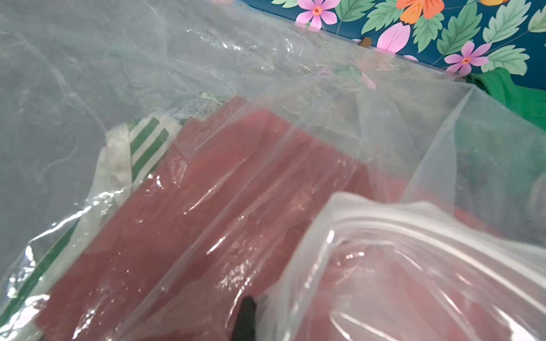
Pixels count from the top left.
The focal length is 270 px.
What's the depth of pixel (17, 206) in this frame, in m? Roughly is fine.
0.17
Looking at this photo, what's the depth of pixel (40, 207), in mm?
178
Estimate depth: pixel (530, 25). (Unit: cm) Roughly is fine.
36
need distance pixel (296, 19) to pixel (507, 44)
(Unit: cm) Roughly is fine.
30
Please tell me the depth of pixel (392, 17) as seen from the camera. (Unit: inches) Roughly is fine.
14
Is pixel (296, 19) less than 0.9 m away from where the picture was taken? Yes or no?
Yes
